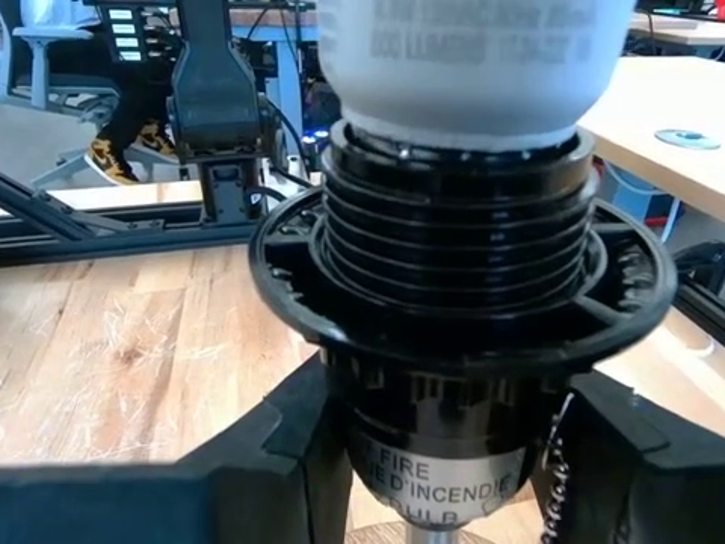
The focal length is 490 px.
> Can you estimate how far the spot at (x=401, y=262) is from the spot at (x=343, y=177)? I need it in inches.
0.5 inches.
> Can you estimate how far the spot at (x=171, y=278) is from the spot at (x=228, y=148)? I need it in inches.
4.7 inches.
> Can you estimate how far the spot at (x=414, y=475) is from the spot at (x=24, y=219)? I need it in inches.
17.1 inches.
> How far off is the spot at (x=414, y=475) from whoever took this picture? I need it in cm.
7.6 centimetres.
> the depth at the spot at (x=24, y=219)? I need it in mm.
403 millimetres.
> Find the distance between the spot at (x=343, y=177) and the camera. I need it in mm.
66 millimetres.
